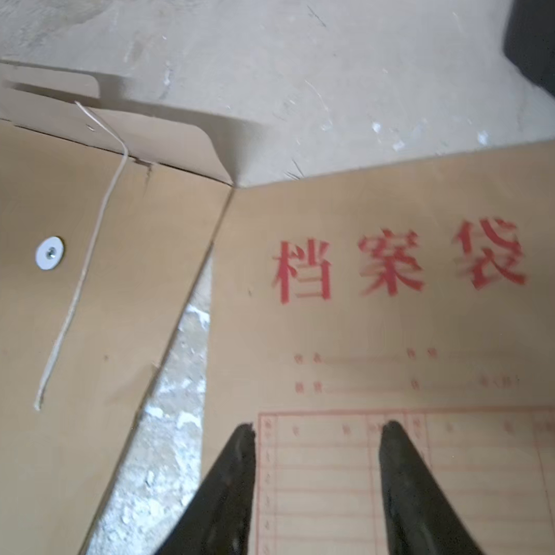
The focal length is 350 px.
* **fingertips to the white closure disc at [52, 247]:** 0.27 m.
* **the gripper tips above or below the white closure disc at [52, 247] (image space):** Below.
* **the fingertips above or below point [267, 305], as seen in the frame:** Below.
